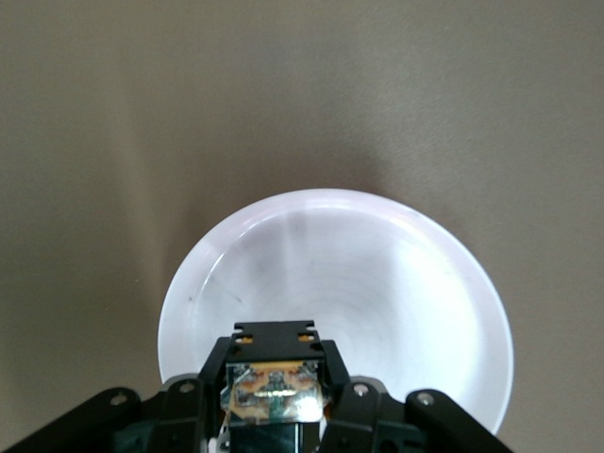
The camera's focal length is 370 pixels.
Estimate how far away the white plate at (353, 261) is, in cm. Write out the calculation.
True size ≈ 17.2 cm
Edges: (177, 273), (508, 324)
Size in the image = √((508 − 177)² + (324 − 273)²) = 335 px
Depth = focal length × true size ÷ size in the image = 370 × 17.2 ÷ 335 = 19.0 cm
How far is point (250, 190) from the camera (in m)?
0.198
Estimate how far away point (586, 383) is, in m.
0.197
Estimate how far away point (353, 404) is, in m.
0.109
